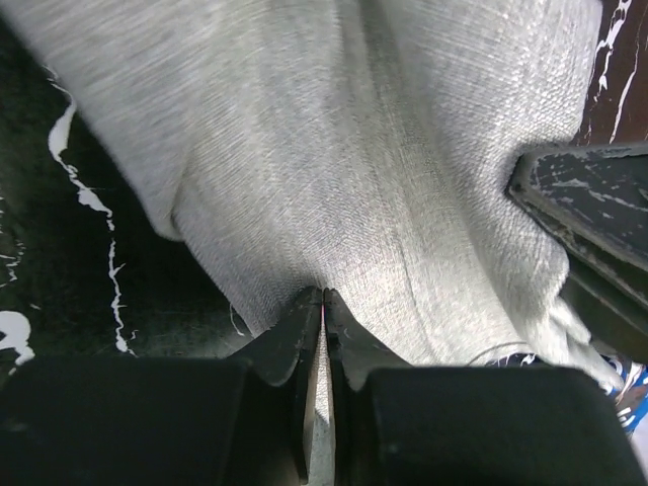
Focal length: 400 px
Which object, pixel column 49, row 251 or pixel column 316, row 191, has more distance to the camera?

pixel column 316, row 191

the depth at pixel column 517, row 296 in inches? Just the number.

3.9

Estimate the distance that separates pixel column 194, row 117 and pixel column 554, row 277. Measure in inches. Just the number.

4.0

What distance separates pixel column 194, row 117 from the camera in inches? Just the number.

4.3

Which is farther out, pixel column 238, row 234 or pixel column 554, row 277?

pixel column 238, row 234

